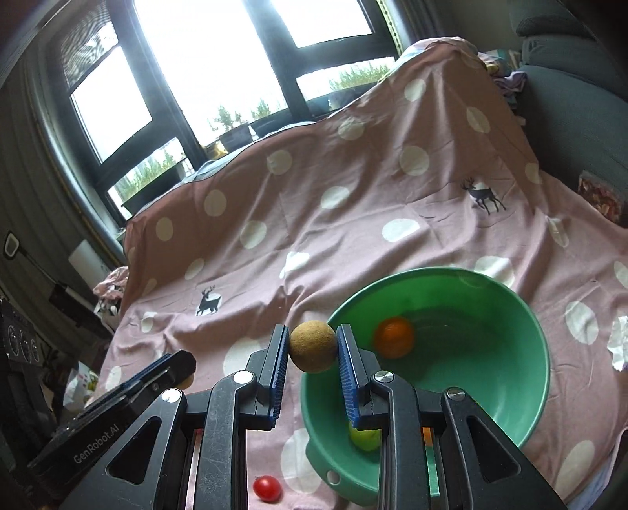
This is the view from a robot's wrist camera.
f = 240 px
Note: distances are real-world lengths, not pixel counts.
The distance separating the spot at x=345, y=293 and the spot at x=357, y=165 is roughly 13.5 inches.
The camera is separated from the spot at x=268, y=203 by 21.9 inches.
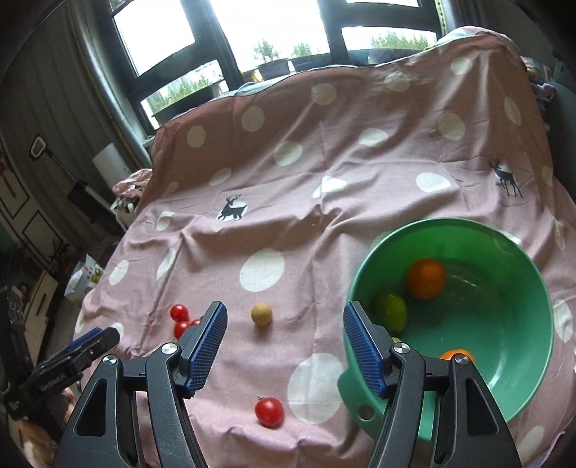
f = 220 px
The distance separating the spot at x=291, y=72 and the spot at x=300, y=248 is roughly 48.2 inches.
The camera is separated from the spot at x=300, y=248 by 12.5 inches.
